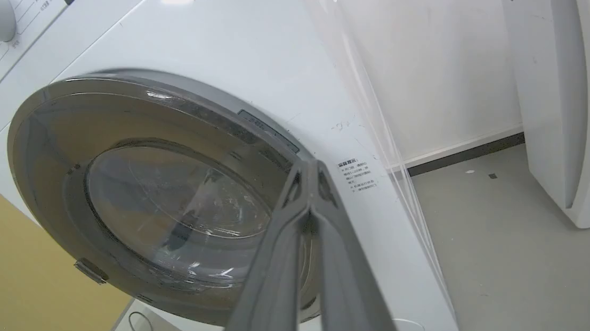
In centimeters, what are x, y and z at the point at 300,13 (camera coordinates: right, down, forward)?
(0.4, -12.4, 20.6)

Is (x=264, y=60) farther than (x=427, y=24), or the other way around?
(x=427, y=24)

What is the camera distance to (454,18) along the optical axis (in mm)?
591

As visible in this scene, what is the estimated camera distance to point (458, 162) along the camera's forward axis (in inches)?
32.76

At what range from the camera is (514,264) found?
55.0 cm

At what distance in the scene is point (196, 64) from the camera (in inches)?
9.81

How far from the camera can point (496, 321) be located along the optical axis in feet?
1.631

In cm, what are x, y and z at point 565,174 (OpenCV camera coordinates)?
(53.8, 1.9, 48.1)

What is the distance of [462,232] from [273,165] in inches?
25.12

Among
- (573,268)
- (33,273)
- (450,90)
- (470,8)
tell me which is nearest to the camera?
(573,268)

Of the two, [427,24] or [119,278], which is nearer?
[119,278]

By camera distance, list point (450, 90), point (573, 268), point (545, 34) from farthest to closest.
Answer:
point (450, 90) → point (573, 268) → point (545, 34)

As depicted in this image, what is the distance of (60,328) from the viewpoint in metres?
0.890

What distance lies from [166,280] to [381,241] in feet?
1.321

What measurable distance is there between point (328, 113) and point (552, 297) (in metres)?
0.599

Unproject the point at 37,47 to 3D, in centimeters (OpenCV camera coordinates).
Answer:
(-27.6, -12.7, 27.1)

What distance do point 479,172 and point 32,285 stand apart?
4.820 feet

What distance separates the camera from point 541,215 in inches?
23.13

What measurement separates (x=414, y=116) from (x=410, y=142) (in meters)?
0.092

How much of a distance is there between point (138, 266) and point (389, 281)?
0.442m

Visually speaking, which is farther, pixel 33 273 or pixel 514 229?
pixel 33 273

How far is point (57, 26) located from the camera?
25.4 cm

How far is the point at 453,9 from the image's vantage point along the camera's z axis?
582 mm
